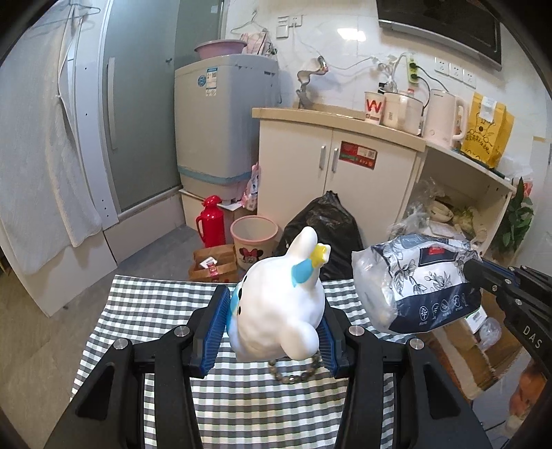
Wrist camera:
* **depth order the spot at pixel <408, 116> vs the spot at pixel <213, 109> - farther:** The spot at pixel <213, 109>
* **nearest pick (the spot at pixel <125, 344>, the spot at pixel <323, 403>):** The spot at pixel <125, 344>
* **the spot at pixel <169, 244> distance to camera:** 1.294 m
